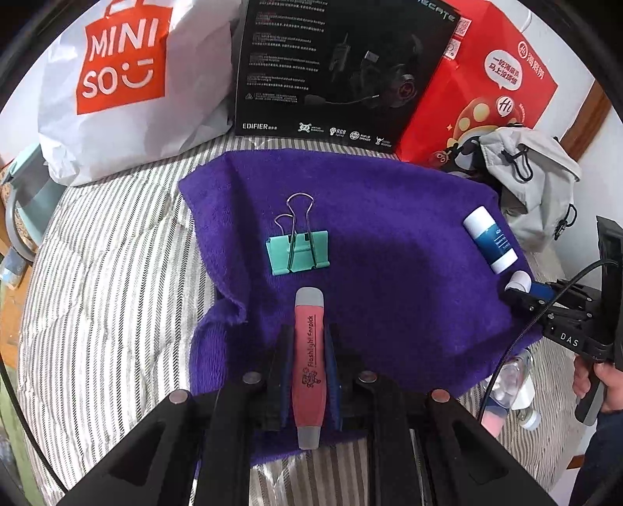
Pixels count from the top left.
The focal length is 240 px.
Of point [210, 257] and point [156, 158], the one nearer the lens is point [210, 257].
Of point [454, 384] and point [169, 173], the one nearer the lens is point [454, 384].
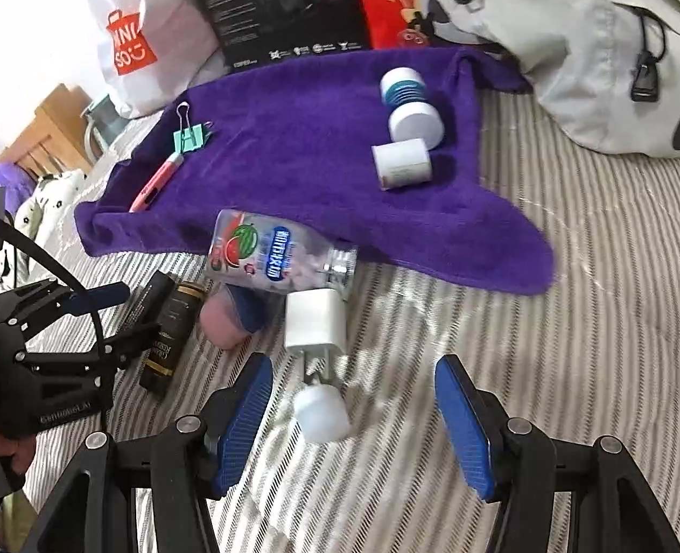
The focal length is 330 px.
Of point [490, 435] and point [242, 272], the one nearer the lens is point [490, 435].
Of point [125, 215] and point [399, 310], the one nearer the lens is point [399, 310].
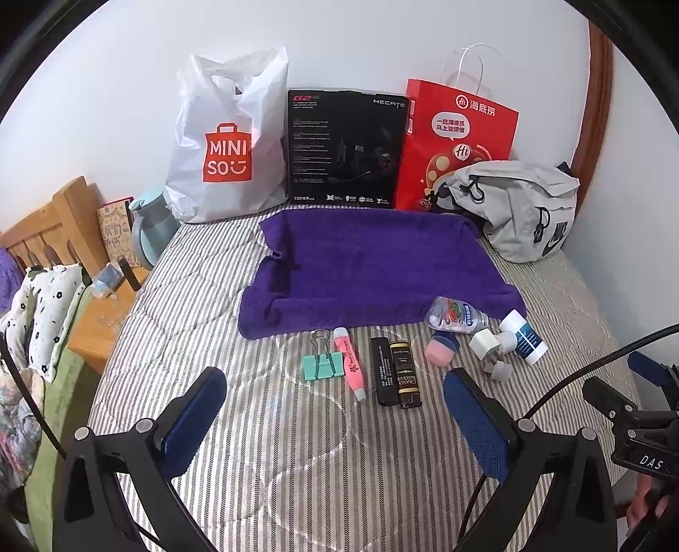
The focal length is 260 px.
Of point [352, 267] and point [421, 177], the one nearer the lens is point [352, 267].
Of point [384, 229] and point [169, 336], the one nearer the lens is point [169, 336].
